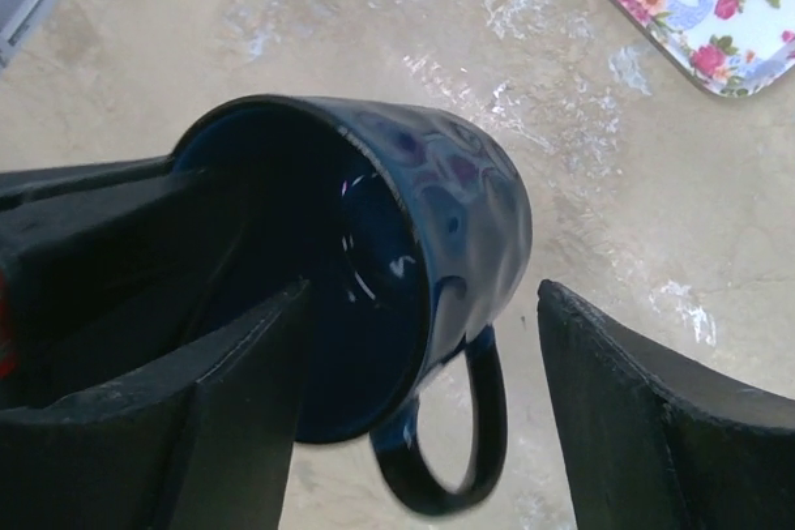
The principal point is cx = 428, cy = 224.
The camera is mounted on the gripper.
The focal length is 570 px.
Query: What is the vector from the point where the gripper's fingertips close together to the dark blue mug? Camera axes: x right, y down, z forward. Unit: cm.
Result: (-0.3, -3.8, -2.4)
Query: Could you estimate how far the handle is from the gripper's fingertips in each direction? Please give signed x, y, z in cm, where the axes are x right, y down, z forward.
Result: (0.0, 4.0, -0.7)
